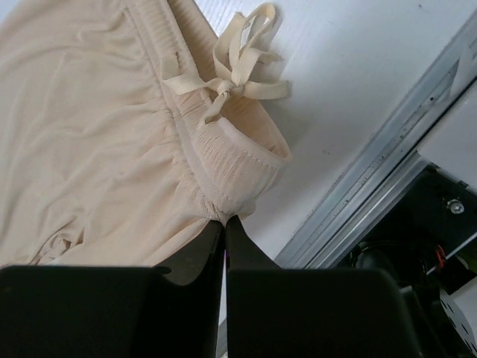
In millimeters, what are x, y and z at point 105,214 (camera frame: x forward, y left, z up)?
(326, 150, -35)

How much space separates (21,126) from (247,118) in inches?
11.10

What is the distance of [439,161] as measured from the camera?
240 millimetres

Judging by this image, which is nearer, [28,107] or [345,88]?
[345,88]

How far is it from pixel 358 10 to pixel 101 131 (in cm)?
26.5

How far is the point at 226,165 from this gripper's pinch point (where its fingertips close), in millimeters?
26

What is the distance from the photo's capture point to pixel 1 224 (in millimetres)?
399

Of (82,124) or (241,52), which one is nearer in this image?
(241,52)

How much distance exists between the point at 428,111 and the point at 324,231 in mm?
143

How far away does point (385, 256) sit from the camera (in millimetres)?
255

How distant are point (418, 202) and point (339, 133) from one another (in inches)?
3.73

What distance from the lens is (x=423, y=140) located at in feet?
0.79

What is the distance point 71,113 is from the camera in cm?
31.8

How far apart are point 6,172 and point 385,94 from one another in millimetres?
441

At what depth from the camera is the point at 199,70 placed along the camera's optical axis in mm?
259

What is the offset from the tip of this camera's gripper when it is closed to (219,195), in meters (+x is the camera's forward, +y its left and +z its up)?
(0.002, 0.004, 0.011)

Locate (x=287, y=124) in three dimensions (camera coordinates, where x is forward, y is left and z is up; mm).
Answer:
(266, -44, 54)

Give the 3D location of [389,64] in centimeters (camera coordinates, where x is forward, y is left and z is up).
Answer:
(22.7, -11.9, 9.4)

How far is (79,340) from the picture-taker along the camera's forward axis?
0.03m

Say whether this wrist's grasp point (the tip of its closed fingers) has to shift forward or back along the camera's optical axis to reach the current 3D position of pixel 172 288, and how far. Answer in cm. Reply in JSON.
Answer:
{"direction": "back", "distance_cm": 10.7}

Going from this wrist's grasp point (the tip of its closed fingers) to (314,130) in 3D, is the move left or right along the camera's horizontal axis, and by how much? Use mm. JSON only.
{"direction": "right", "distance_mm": 74}

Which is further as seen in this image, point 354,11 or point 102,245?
point 102,245

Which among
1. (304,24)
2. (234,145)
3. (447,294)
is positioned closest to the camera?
(234,145)

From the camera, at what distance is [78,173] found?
33.3 cm

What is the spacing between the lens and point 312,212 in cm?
29.6

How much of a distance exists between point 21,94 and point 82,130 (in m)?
0.09

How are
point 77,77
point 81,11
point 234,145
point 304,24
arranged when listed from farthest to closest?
point 77,77 → point 81,11 → point 304,24 → point 234,145
